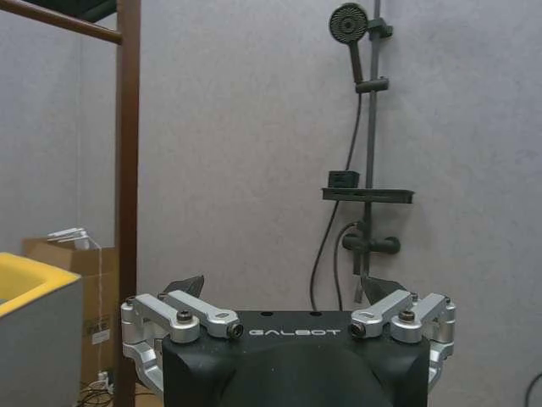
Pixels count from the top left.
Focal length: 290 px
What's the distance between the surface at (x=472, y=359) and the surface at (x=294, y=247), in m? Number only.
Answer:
0.67
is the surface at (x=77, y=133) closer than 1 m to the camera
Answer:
Nope
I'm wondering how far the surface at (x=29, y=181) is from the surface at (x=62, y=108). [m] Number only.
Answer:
0.53
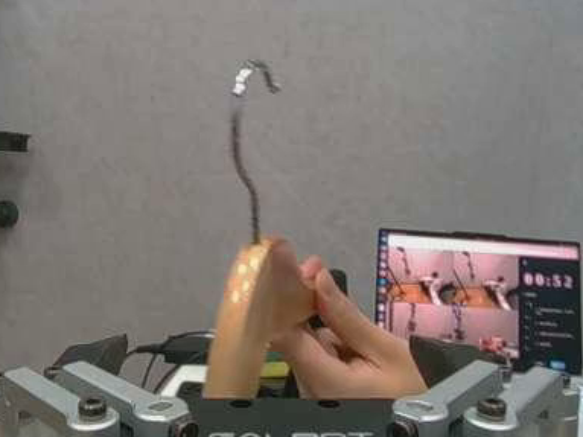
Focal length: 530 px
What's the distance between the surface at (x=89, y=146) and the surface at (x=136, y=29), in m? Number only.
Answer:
0.28
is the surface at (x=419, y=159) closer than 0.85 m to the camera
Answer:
Nope
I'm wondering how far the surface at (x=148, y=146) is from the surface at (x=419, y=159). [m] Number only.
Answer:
0.58
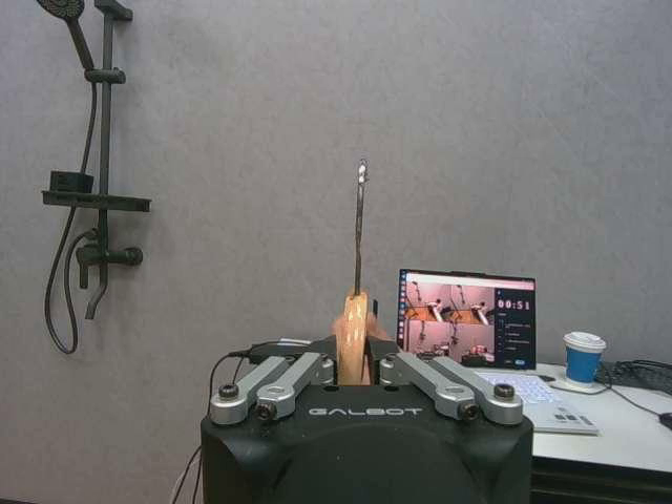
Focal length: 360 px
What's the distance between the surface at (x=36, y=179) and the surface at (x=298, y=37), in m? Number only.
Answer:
0.95
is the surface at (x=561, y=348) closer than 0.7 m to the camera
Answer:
Nope
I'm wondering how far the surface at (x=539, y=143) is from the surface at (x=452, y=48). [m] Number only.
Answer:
0.37
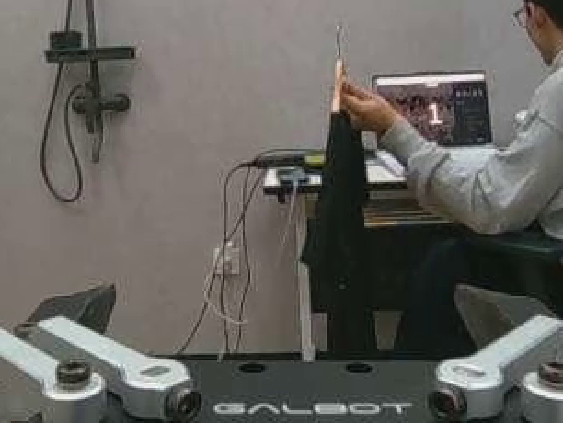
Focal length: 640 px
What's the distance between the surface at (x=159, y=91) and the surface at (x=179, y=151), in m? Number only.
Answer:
0.22
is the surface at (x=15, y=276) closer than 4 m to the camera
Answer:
Yep
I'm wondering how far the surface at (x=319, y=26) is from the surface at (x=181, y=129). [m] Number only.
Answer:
0.58
